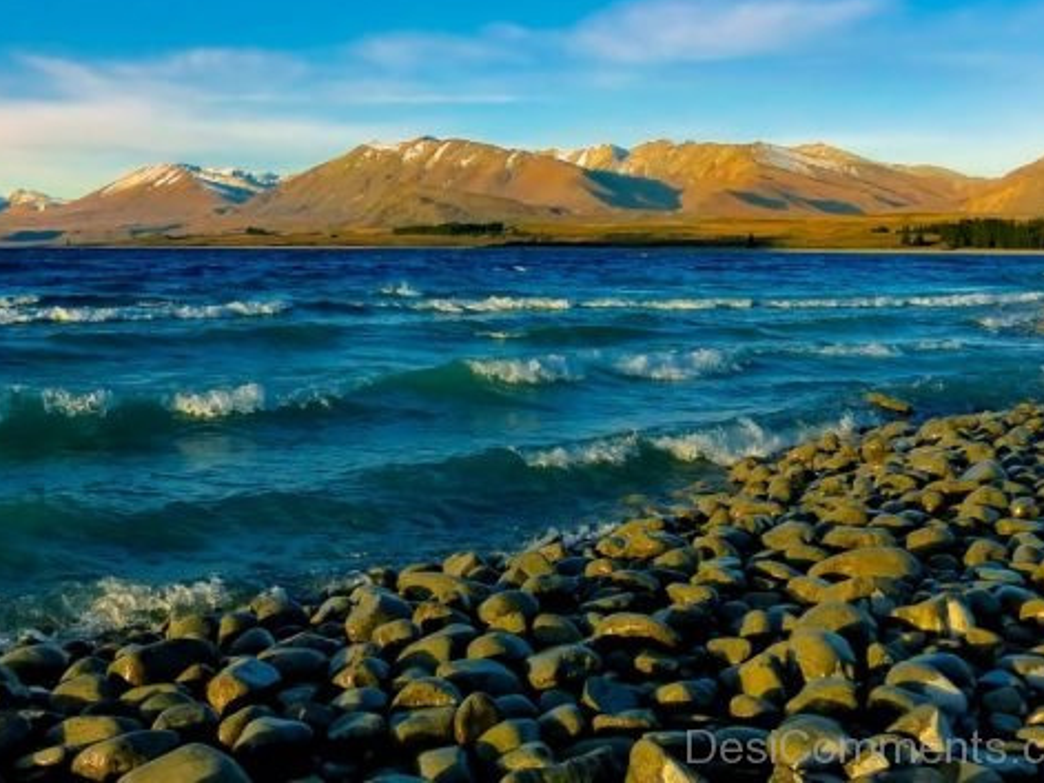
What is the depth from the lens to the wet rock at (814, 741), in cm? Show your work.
Opposite edges: (769, 744), (849, 737)
True size across the line of sight ≈ 37.4 cm
Size in the image = √((849 - 769)² + (744 - 737)²) = 80 px
Focal length ≈ 1100 px
Distance = focal length · true size / size in the image = 1100 · 37.4 / 80 = 514.2 cm
